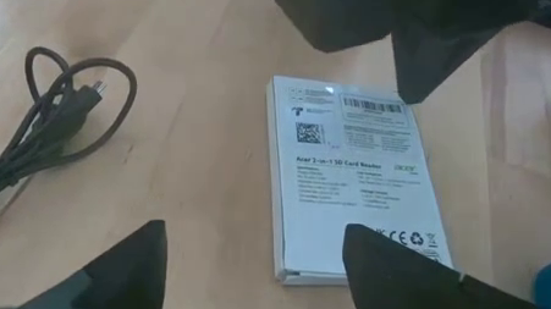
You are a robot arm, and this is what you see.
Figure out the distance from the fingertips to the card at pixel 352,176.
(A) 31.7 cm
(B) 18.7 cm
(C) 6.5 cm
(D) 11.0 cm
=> (D) 11.0 cm
